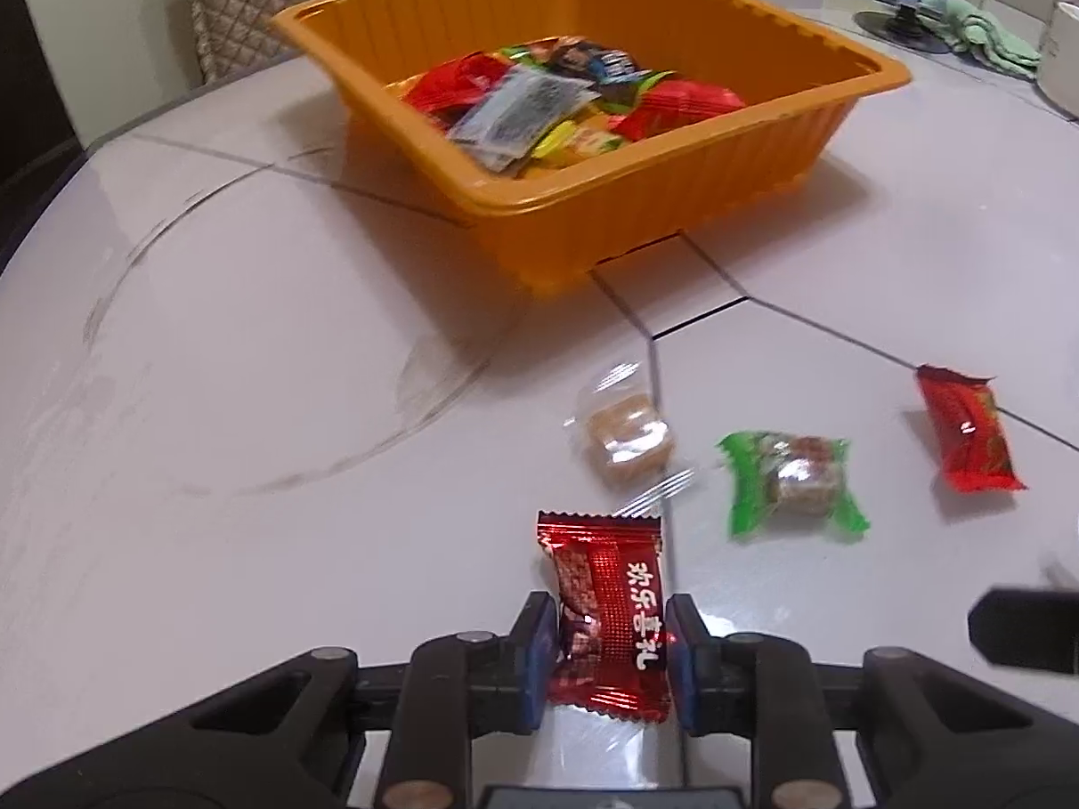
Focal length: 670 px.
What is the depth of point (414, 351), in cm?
23.0
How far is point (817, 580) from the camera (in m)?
0.186
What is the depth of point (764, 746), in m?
0.071
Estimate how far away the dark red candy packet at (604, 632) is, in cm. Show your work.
Physical span ≈ 5.1 cm
Edge pixels: (597, 516), (609, 715)
Span in the image = √((609 − 597)² + (715 − 516)²) = 199 px
Distance from the camera = focal length × physical span ÷ span in the image = 670 × 5.1 ÷ 199 = 17.2 cm
